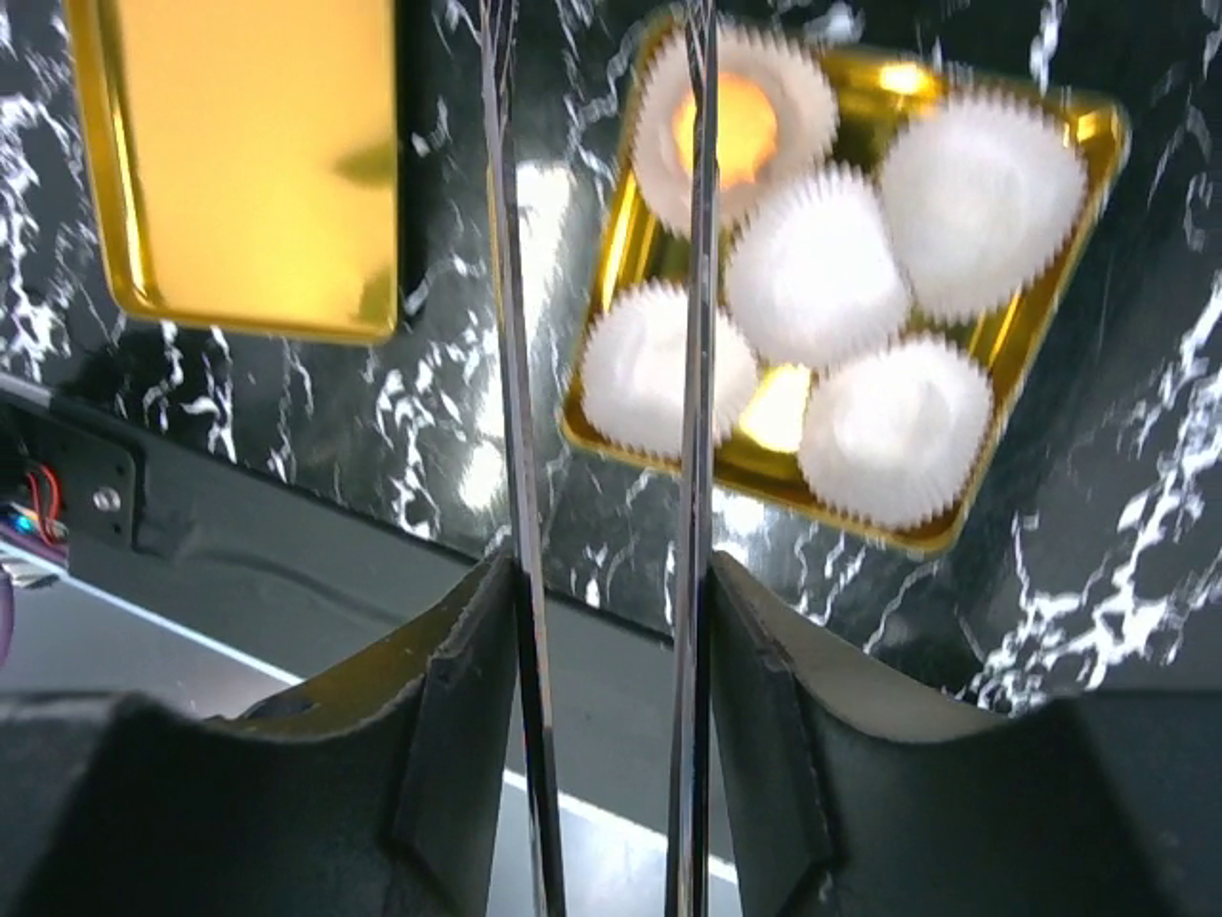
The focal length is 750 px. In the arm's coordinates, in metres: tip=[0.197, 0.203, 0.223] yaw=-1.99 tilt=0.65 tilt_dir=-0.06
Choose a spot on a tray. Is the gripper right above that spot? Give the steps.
Tray: pixel (239, 119)
Where the gripper would land: (724, 403)
Error right in the picture ≈ -0.247 m
Error up in the picture ≈ 0.129 m
Picture right, in the arm's axes = (cos(yaw), sin(yaw)) = (cos(-1.99), sin(-1.99)) = (-0.407, -0.913)
Picture up, in the arm's axes = (-sin(yaw), cos(yaw)) = (0.913, -0.407)
Move = error right × picture right + error up × picture up = -0.247 × (-0.407, -0.913) + 0.129 × (0.913, -0.407) = (0.218, 0.173) m
Goal = tip + move = (0.197, 0.203) + (0.218, 0.173) = (0.415, 0.376) m
Length of the move = √(0.218² + 0.173²) = 0.278 m
Lined up (within 0.02 m)? 0.278 ≥ 0.02, so no
